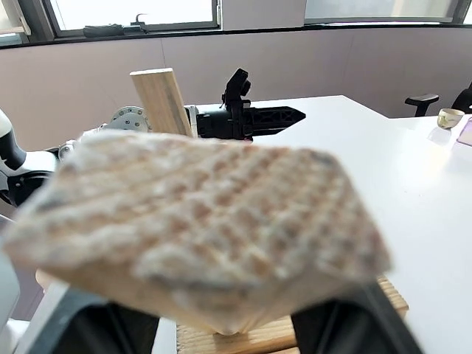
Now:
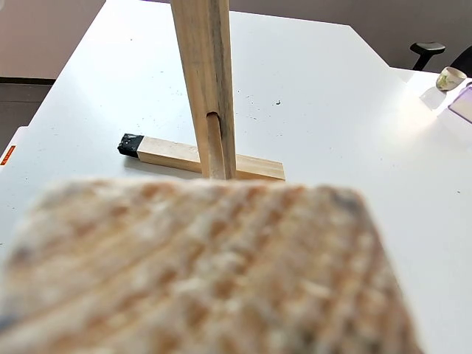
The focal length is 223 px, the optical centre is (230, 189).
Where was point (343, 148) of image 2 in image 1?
[365, 187]
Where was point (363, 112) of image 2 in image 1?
[375, 156]
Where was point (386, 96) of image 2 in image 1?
[392, 141]
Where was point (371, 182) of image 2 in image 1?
[402, 213]
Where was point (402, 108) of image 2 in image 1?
[411, 148]
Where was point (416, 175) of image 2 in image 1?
[446, 202]
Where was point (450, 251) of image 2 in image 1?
out of view
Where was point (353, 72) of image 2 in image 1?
[356, 127]
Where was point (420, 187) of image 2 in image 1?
[453, 212]
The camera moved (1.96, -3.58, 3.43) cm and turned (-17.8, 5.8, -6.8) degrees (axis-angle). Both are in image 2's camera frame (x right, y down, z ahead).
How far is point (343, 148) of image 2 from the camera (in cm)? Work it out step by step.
In image 1: (365, 187)
Lens distortion: small
With the camera's turn undone = (365, 187) rotated by (17.8, -5.8, 6.8) degrees = (344, 132)
Parallax in y = 132 - 148 = -16 px
Pixels from centre = 132 - 189 = -57 px
Depth = (focal length * move down - pixels from centre * move ahead) / parallax = (223 * (-3.58) - (-57) * 3.43) / (-16) = (-798.34 - (-195.51)) / (-16) = -602.83 / (-16) = 37.7 cm
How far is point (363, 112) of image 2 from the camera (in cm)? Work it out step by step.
In image 1: (375, 156)
Lens distortion: small
With the camera's turn undone = (375, 156) rotated by (17.8, -5.8, 6.8) degrees = (362, 101)
Parallax in y = 101 - 112 = -11 px
Pixels from centre = 101 - 189 = -88 px
Depth = (focal length * move down - pixels from centre * move ahead) / parallax = (223 * (-3.58) - (-88) * 3.43) / (-11) = (-798.34 - (-301.84)) / (-11) = -496.5 / (-11) = 45.1 cm
